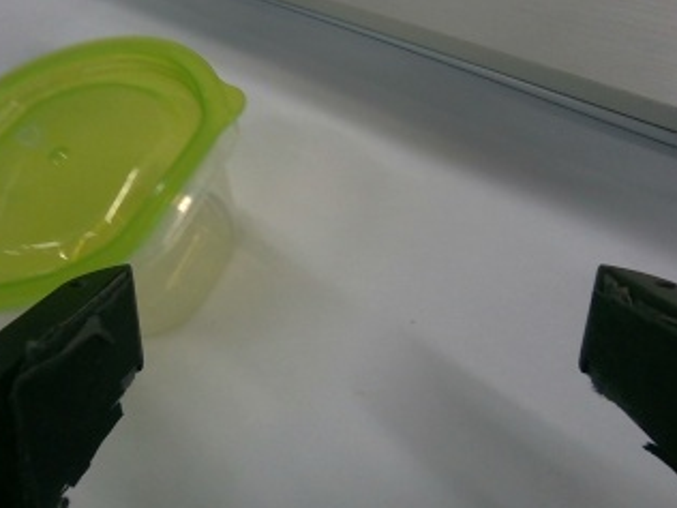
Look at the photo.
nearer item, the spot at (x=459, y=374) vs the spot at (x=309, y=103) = The spot at (x=459, y=374).
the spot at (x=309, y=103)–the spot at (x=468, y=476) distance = 16.6 cm.
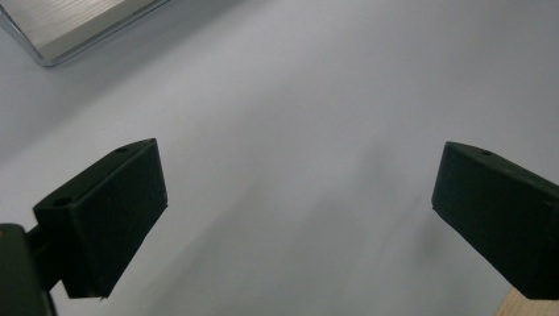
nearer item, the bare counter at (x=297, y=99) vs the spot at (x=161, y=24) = The bare counter at (x=297, y=99).
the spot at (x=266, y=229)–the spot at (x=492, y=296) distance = 9.1 cm.
